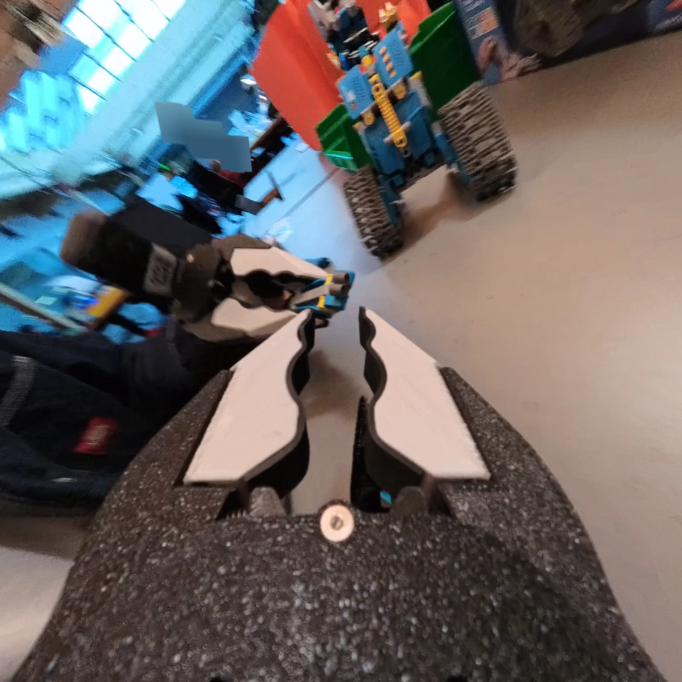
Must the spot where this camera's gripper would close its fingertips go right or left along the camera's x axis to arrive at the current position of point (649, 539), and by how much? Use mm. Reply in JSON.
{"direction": "right", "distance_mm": 120}

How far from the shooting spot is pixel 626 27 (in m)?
0.28

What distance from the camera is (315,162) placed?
0.92 metres

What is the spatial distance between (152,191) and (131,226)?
16.117 ft

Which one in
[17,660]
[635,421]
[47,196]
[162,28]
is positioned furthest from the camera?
[47,196]

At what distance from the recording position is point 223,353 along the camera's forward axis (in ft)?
1.23

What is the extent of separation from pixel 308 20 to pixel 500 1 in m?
0.35

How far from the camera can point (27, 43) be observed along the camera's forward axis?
3.11 m

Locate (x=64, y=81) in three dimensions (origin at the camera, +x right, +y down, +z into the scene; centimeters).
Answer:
(-390.6, -366.0, 403.6)

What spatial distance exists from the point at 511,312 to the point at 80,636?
0.23 m

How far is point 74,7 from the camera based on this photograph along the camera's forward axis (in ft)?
10.97

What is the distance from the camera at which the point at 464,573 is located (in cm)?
4.5

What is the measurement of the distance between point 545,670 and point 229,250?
0.27 meters

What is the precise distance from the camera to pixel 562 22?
0.32 meters

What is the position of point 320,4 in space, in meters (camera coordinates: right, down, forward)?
(-0.020, -0.332, 0.282)

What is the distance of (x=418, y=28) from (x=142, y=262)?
72.2 cm

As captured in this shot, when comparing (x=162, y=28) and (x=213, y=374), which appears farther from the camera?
(x=162, y=28)

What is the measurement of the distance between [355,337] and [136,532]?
24.3 cm

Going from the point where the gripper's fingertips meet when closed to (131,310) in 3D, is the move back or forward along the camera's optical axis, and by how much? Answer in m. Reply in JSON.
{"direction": "forward", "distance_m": 3.665}

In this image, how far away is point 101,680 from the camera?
0.119 ft

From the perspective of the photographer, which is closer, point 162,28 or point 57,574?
point 57,574

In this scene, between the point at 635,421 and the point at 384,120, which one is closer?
the point at 635,421

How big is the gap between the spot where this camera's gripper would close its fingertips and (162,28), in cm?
689.7

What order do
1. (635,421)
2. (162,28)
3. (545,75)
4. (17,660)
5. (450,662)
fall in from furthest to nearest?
(162,28) > (545,75) > (17,660) > (635,421) > (450,662)

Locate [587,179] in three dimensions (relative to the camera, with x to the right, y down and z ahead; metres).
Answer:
(0.196, -0.128, 0.227)

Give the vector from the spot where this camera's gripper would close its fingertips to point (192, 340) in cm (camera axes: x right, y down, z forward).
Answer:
(-19.0, 1.4, 21.6)

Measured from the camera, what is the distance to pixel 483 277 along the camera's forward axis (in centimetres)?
23.4
